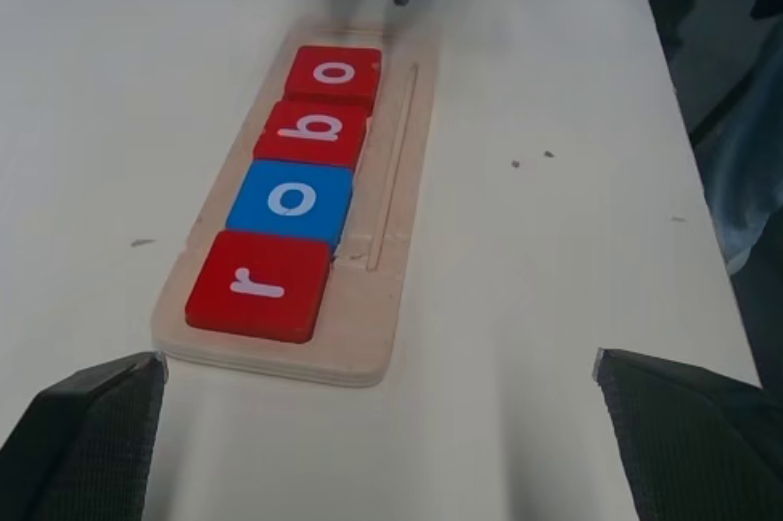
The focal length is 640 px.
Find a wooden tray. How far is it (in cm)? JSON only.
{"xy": [348, 352], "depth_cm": 16.4}
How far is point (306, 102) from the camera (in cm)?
22.5
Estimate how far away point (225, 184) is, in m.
0.207
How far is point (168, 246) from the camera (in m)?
0.189
